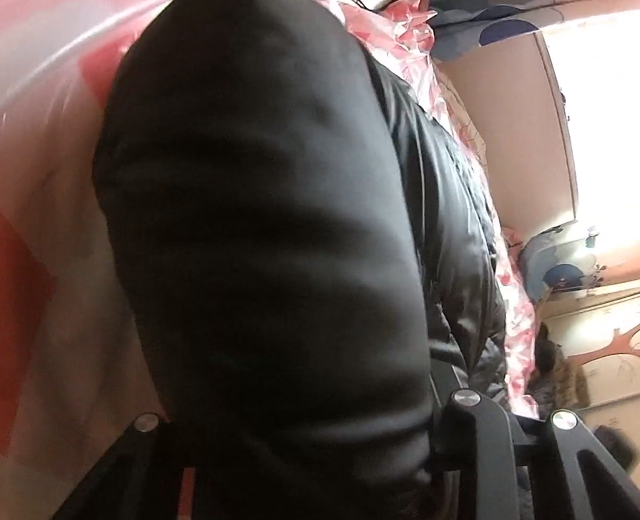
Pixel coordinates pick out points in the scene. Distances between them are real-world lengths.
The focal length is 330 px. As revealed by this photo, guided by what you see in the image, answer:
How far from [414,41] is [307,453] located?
0.76 meters

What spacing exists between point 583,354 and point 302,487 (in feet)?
6.75

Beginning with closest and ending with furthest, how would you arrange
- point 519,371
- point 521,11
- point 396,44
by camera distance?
1. point 396,44
2. point 521,11
3. point 519,371

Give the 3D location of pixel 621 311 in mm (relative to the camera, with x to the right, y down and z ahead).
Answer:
(1803, 321, 1322)

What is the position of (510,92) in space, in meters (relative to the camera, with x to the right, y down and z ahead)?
(0.668, -0.611, 0.917)

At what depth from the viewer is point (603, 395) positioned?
1142 mm

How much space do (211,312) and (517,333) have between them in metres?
1.24

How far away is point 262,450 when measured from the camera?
62 millimetres

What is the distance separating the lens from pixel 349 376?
0.07 metres

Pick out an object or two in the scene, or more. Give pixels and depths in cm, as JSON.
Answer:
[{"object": "black puffer jacket", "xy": [258, 200], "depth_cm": 6.3}, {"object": "painted tree", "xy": [619, 345], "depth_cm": 122.7}]

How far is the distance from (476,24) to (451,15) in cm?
8.1

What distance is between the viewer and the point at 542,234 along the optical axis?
1.26 meters

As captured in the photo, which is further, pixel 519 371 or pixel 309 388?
pixel 519 371

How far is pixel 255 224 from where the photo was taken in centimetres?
6.3

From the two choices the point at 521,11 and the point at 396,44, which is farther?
the point at 521,11

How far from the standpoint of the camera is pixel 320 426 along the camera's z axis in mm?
63

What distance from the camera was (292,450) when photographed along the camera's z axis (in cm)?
6.2

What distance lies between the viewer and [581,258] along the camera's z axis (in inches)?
46.23
